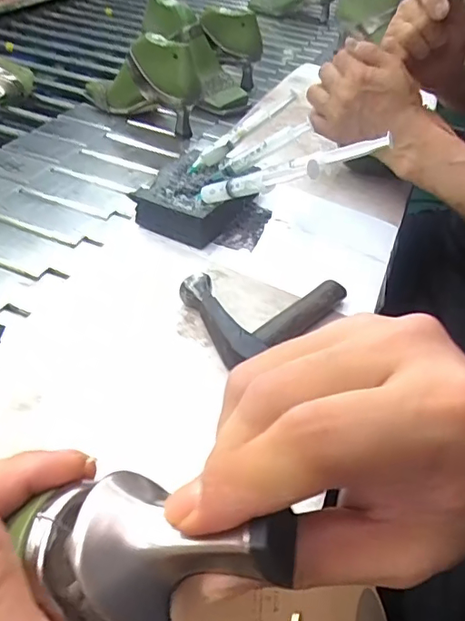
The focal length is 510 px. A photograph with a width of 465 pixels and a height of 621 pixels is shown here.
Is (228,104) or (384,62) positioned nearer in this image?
(384,62)

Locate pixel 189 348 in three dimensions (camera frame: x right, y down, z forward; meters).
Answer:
(-0.033, 0.029, 0.395)

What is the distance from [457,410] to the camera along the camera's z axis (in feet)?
0.443

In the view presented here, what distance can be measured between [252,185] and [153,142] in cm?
40.8

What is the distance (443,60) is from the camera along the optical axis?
547 millimetres

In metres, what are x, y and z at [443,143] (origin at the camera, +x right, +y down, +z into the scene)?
(0.214, -0.169, 0.520)

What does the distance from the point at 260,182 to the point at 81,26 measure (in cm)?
113.5

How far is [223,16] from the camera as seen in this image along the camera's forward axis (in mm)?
913

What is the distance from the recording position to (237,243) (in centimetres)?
50.0

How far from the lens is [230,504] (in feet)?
0.444

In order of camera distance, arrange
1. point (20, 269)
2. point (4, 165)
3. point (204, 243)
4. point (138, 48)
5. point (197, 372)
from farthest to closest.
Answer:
point (138, 48), point (4, 165), point (20, 269), point (204, 243), point (197, 372)

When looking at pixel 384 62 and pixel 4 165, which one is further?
pixel 4 165

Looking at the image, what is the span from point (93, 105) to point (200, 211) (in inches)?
18.92

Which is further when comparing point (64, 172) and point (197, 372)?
point (64, 172)

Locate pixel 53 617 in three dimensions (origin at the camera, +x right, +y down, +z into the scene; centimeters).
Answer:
(-5.3, 9.1, 15.1)

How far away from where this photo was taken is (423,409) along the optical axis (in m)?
0.134

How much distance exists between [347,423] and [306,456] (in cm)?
1.3

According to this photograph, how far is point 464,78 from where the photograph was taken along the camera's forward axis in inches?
23.81

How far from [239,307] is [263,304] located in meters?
0.022

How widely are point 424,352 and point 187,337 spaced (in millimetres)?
263

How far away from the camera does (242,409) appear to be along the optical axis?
0.508ft

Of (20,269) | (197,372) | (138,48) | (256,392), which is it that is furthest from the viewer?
(138,48)

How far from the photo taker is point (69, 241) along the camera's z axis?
0.570 metres
